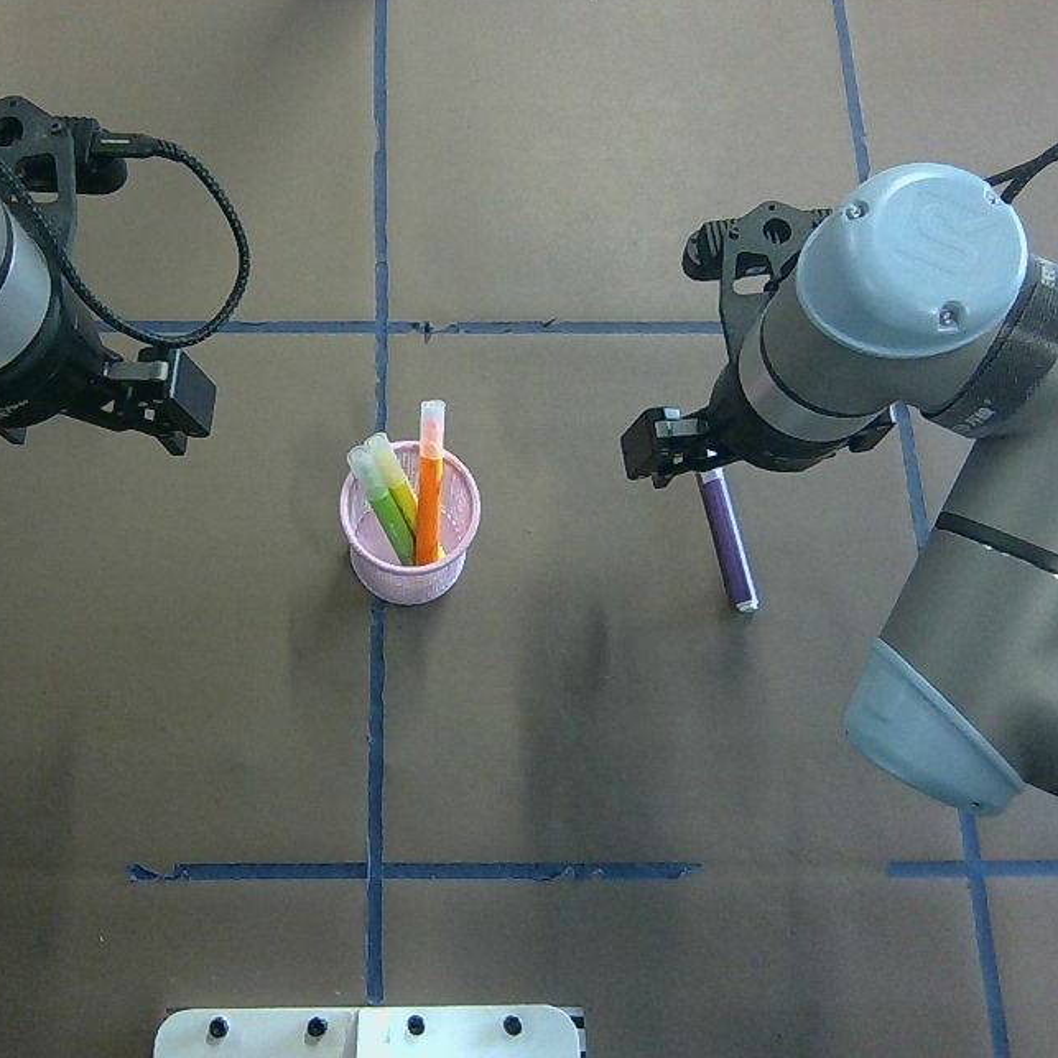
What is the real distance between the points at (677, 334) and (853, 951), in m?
0.448
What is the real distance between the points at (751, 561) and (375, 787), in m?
0.312
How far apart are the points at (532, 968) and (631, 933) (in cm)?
6.8
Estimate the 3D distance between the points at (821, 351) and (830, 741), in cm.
39.7
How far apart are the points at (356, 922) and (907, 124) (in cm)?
77.5
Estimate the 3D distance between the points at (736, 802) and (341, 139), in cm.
60.1
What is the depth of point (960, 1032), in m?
0.724
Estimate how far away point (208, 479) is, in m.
0.852
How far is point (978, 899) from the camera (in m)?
0.758
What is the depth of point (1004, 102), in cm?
98.0
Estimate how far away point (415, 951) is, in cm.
73.9
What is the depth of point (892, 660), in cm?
48.3
